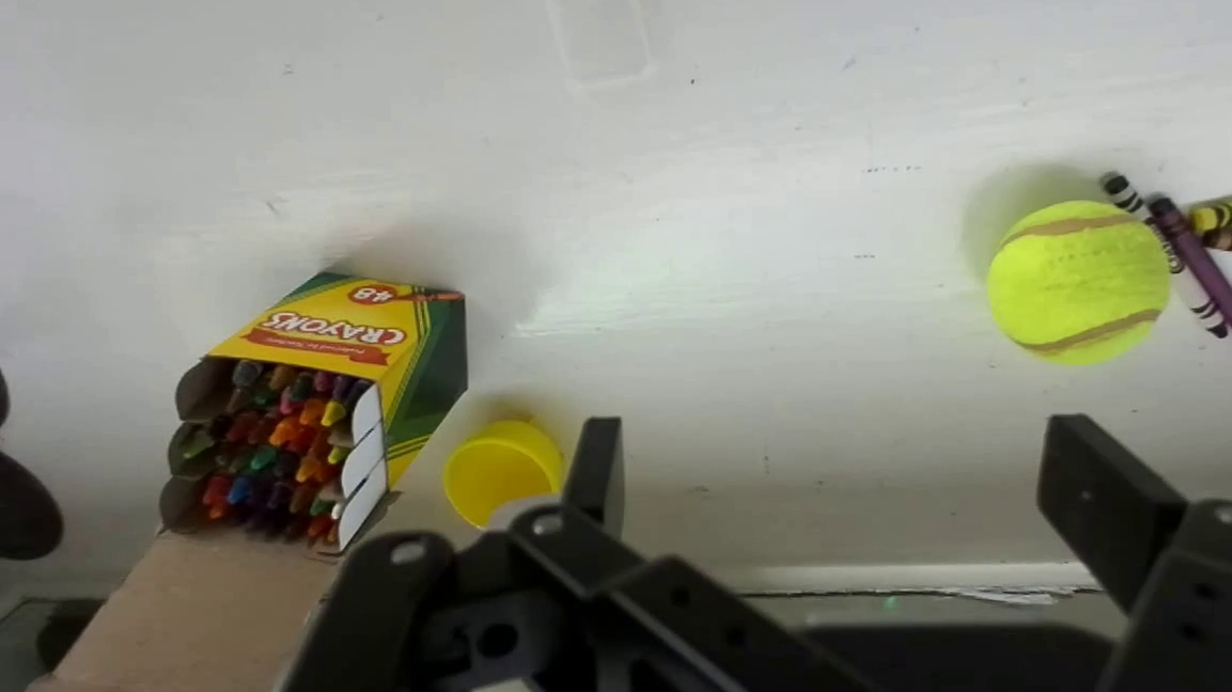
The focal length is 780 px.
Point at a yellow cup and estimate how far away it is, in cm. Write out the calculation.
Position in the image: (502, 468)
Opposite edges: (445, 492), (557, 444)
Size in pixels = √((557 − 445)² + (492 − 444)²) = 122 px
True size ≈ 6.1 cm
Depth = focal length × true size ÷ size in pixels = 780 × 6.1 ÷ 122 = 39.0 cm
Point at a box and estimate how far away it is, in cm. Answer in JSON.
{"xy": [332, 326], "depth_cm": 32.9}
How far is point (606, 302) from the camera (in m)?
0.373
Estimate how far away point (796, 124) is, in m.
0.318
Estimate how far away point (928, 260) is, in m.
0.339
